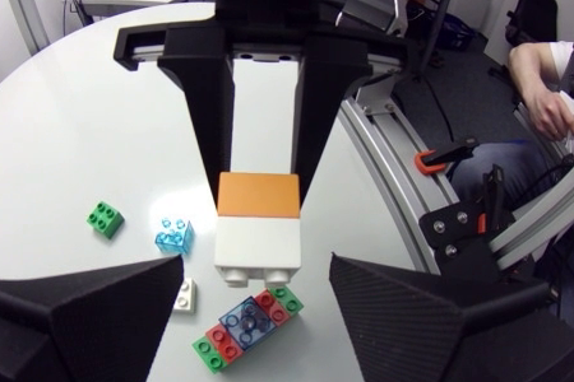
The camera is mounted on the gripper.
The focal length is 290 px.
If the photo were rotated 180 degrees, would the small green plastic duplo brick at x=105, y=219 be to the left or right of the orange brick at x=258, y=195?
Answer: right
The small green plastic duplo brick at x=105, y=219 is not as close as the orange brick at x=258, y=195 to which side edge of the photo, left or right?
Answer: right
